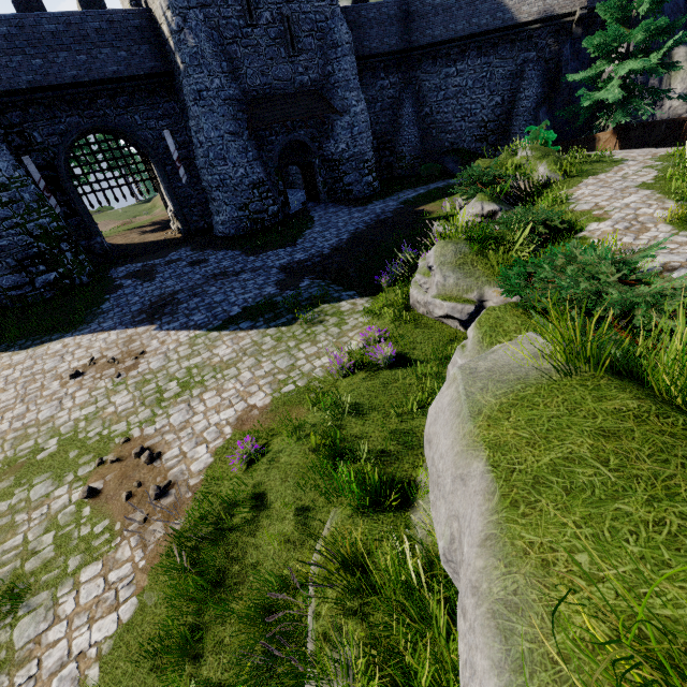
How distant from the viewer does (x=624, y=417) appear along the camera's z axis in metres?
2.36

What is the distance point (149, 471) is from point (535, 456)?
7.07m

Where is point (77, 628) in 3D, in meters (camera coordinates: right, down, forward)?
(-3.71, 3.98, 4.80)

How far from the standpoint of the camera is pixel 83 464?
7.27 m

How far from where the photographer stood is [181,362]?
32.3 feet

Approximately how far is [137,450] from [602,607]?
26.1 ft

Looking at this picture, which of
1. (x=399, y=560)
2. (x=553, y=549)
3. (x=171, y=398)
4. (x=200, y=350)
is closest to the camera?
(x=553, y=549)

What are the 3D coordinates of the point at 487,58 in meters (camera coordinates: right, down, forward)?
(9.67, -19.08, 23.00)

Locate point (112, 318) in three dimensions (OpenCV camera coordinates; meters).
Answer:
(-9.08, -0.99, 13.48)

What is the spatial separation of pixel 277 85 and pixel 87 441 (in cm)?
2105

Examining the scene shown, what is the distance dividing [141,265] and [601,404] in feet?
71.0

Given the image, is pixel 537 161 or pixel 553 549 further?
pixel 537 161

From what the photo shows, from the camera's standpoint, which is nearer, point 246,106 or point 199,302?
point 199,302

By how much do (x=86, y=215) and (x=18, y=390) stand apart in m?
14.2

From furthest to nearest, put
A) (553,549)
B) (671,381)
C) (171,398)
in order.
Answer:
(171,398) → (671,381) → (553,549)

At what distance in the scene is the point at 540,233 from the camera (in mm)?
8148

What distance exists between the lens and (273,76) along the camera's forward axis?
19.5 metres

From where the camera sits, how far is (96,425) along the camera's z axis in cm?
820

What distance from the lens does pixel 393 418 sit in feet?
20.5

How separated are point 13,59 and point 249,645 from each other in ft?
81.1

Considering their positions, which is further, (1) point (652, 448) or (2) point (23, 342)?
(2) point (23, 342)

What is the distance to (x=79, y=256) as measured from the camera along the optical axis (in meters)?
18.0

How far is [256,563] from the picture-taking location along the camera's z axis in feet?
16.4
